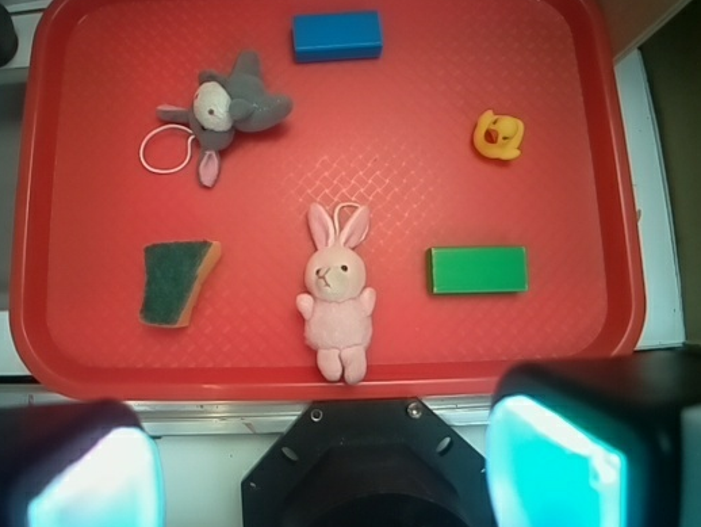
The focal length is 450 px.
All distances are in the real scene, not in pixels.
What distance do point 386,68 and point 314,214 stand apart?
0.12 meters

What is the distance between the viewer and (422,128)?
1.004 feet

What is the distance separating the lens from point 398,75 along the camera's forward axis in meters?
0.31

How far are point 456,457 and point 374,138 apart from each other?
0.21m

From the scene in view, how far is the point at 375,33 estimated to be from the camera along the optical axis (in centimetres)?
30.0

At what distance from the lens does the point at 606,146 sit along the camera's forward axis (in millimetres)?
302

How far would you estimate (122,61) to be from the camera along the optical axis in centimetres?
30.3

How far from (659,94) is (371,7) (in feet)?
0.71

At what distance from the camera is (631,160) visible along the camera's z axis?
0.31 meters

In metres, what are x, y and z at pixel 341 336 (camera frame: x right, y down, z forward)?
(-0.005, 0.043, 0.265)

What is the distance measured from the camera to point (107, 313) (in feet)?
0.96

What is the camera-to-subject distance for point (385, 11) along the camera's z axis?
12.30 inches

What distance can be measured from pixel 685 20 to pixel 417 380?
0.30m

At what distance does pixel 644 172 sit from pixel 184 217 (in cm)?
32.6

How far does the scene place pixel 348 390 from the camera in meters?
0.28

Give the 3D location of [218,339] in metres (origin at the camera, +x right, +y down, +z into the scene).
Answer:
(-0.088, 0.051, 0.294)

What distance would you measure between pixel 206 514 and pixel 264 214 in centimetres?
20.9

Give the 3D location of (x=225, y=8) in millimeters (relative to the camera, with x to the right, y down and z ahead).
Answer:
(-91, -185, 309)
